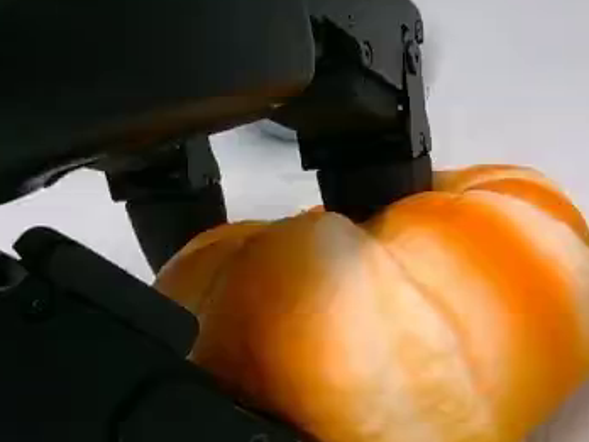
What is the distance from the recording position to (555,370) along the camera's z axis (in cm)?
11.7

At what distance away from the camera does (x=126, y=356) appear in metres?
0.085

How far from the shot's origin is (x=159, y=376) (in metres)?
0.088

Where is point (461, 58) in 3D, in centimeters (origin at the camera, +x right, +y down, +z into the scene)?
(6.9, -6.7, 27.7)

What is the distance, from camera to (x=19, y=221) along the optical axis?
10.81 inches

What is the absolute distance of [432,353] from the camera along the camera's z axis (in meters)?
0.104

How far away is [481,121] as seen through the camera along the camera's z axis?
9.44 inches

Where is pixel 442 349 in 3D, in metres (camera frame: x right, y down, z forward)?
(0.024, 0.021, 0.105)

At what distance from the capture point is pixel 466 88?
25.9 centimetres

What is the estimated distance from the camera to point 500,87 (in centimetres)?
25.4

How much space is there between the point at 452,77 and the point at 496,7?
2.37 inches

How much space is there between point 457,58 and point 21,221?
19.0 centimetres

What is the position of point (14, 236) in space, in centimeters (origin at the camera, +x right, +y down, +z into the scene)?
(-11.0, 0.6, 26.7)

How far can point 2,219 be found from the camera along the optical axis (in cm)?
27.9
